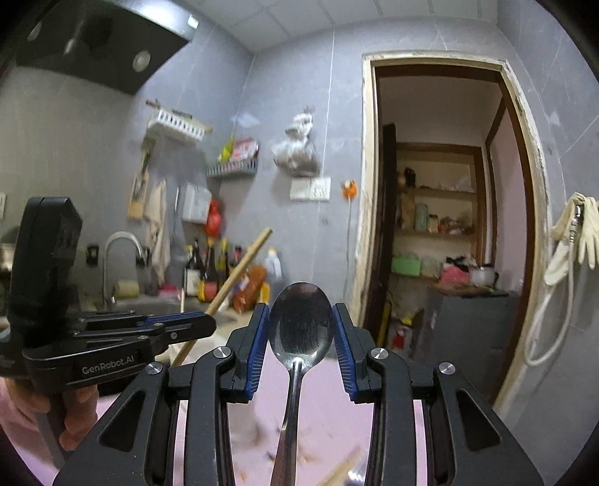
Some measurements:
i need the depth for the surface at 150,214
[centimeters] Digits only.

81.1

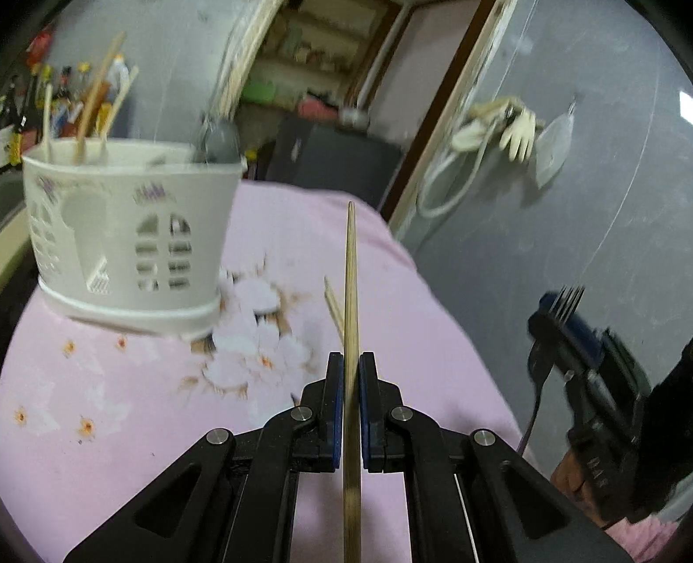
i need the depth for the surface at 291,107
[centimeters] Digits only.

162.9

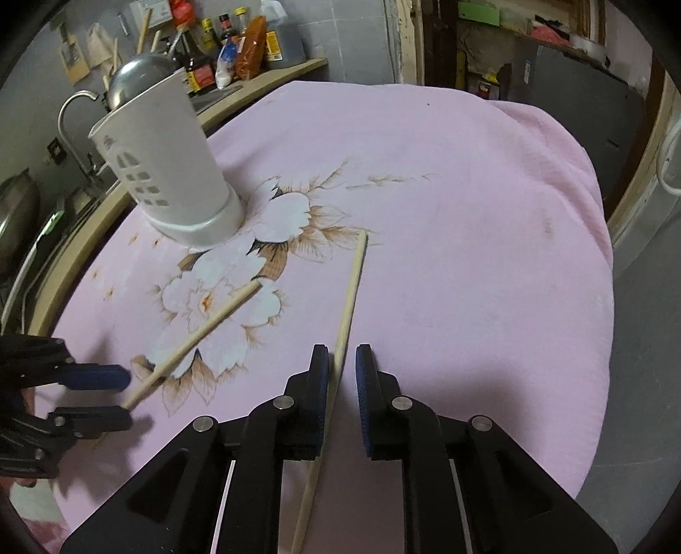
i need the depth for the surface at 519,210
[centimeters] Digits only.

15.2

